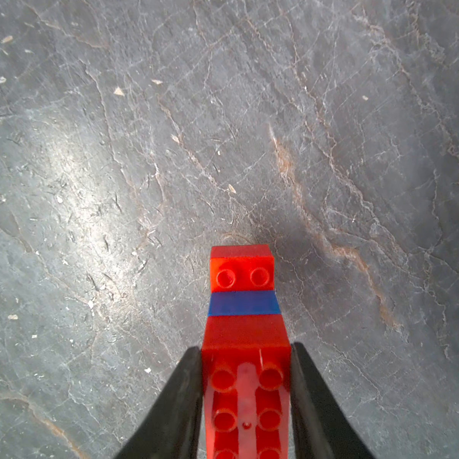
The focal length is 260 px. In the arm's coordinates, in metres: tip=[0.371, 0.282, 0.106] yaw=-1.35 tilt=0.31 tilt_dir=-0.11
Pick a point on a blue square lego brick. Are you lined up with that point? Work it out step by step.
Blue square lego brick: at (228, 303)
Spot straight below the gripper: (246, 368)
Offset right in the picture ≈ -0.005 m
Offset up in the picture ≈ 0.014 m
Picture right, in the arm's axes = (cos(yaw), sin(yaw)) = (cos(-1.35), sin(-1.35)) = (0.219, -0.976)
Picture up, in the arm's axes = (-sin(yaw), cos(yaw)) = (0.976, 0.219)
Move = offset right * picture right + offset up * picture up = -0.005 * (0.219, -0.976) + 0.014 * (0.976, 0.219) = (0.013, 0.008) m
Goal = tip + move = (0.371, 0.282) + (0.013, 0.008) = (0.384, 0.290) m
Length of the move = sqrt(0.013^2 + 0.008^2) = 0.015 m
Lined up (within 0.02 m)? 0.015 < 0.02, so yes
